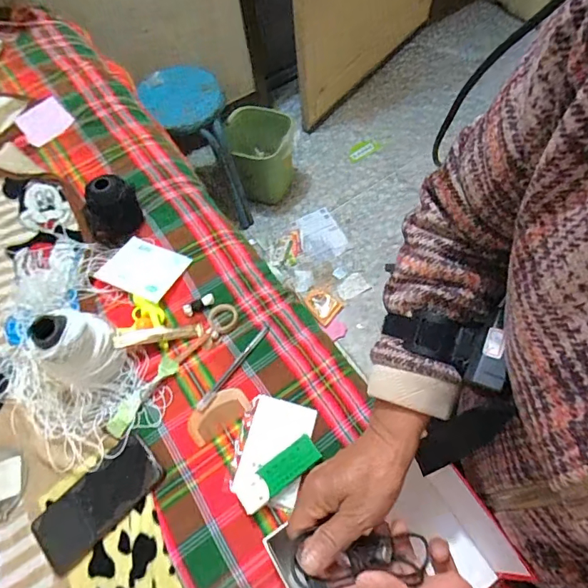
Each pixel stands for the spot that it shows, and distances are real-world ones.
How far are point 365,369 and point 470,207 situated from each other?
3.271 ft

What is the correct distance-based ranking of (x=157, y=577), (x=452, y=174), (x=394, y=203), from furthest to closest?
1. (x=394, y=203)
2. (x=157, y=577)
3. (x=452, y=174)

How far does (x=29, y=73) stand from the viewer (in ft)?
3.06

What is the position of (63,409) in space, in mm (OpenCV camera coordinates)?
(-313, 158, 595)

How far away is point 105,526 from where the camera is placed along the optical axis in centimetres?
53.2

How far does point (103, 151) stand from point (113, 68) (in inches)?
11.59

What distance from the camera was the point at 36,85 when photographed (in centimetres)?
92.6

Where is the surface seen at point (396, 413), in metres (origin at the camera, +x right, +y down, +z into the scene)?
(0.085, 0.099, 0.362)

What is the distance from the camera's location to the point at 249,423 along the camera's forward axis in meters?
0.58

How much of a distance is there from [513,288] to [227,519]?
1.432ft

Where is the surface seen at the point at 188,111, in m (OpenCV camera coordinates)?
(-0.295, -0.511, 1.225)

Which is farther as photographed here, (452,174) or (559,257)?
(452,174)

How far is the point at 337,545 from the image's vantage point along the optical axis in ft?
1.09

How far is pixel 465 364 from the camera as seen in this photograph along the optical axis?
1.164 feet

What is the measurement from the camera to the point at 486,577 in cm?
43.5

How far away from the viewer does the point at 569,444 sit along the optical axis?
22.2 centimetres

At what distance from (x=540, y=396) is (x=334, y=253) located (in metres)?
1.24

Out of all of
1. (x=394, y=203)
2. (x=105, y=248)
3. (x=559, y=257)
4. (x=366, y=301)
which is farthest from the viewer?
(x=394, y=203)

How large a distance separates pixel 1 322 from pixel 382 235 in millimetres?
1141

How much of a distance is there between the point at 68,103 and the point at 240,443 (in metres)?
0.78

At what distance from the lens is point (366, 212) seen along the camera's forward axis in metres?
1.55

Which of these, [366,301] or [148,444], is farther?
[366,301]

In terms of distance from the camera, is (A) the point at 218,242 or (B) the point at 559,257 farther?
(A) the point at 218,242
